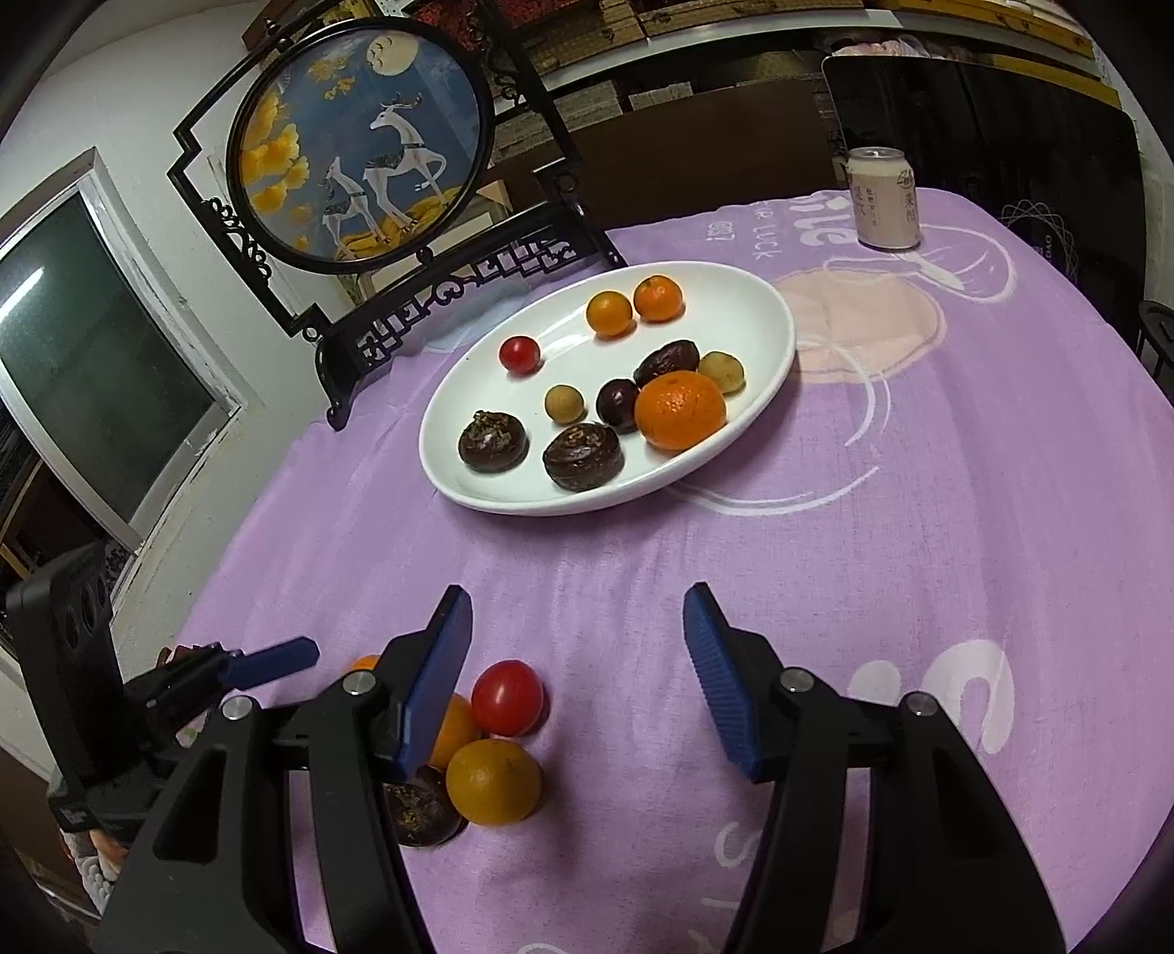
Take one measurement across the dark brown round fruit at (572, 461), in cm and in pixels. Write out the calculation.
Actual span ≈ 4.1 cm
Endpoints: (548, 474), (617, 439)
Span in pixels = √((617 − 548)² + (474 − 439)²) = 77 px
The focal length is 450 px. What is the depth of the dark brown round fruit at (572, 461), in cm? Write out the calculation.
Depth = focal length × actual span / span in pixels = 450 × 4.1 / 77 = 24.0 cm
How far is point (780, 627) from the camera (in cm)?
16.0
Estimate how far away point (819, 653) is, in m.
0.145
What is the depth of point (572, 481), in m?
0.238
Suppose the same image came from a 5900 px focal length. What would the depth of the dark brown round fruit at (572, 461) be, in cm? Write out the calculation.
Depth = focal length × actual span / span in pixels = 5900 × 4.1 / 77 = 314.2 cm
